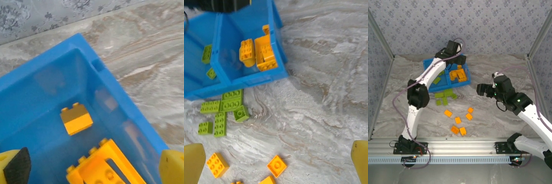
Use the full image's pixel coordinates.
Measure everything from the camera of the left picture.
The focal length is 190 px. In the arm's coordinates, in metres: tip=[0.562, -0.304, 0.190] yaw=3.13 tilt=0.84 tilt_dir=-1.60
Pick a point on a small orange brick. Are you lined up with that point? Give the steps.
Small orange brick: at (76, 119)
Spot straight below the gripper: (90, 165)
Offset right in the picture ≈ -0.017 m
Offset up in the picture ≈ 0.050 m
Picture right, in the arm's axes = (cos(yaw), sin(yaw)) = (cos(3.13), sin(3.13)) = (-1.000, 0.012)
Picture up, in the arm's axes = (-sin(yaw), cos(yaw)) = (-0.012, -1.000)
Move = offset right × picture right + offset up × picture up = -0.017 × (-1.000, 0.012) + 0.050 × (-0.012, -1.000) = (0.016, -0.050) m
New position = tip + move = (0.562, -0.304) + (0.016, -0.050) = (0.578, -0.354) m
Length of the move = √(0.016² + (-0.050)²) = 0.052 m
Lined up (within 0.02 m)? 0.052 ≥ 0.02, so no
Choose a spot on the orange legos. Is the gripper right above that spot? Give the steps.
Orange legos: at (109, 181)
Spot straight below the gripper: (90, 165)
Offset right in the picture ≈ 0.021 m
Offset up in the picture ≈ -0.017 m
Picture right, in the arm's axes = (cos(yaw), sin(yaw)) = (cos(3.13), sin(3.13)) = (-1.000, 0.012)
Picture up, in the arm's axes = (-sin(yaw), cos(yaw)) = (-0.012, -1.000)
Move = offset right × picture right + offset up × picture up = 0.021 × (-1.000, 0.012) + (-0.017) × (-0.012, -1.000) = (-0.021, 0.017) m
New position = tip + move = (0.562, -0.304) + (-0.021, 0.017) = (0.541, -0.287) m
Length of the move = √((-0.021)² + 0.017²) = 0.027 m
Lined up (within 0.02 m)? 0.027 ≥ 0.02, so no
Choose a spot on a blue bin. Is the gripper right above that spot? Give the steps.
Blue bin: at (5, 98)
Spot straight below the gripper: (90, 165)
Offset right in the picture ≈ -0.075 m
Offset up in the picture ≈ 0.052 m
Picture right, in the arm's axes = (cos(yaw), sin(yaw)) = (cos(3.13), sin(3.13)) = (-1.000, 0.012)
Picture up, in the arm's axes = (-sin(yaw), cos(yaw)) = (-0.012, -1.000)
Move = offset right × picture right + offset up × picture up = -0.075 × (-1.000, 0.012) + 0.052 × (-0.012, -1.000) = (0.074, -0.053) m
New position = tip + move = (0.562, -0.304) + (0.074, -0.053) = (0.636, -0.357) m
Length of the move = √(0.074² + (-0.053)²) = 0.091 m
Lined up (within 0.02 m)? 0.091 ≥ 0.02, so no
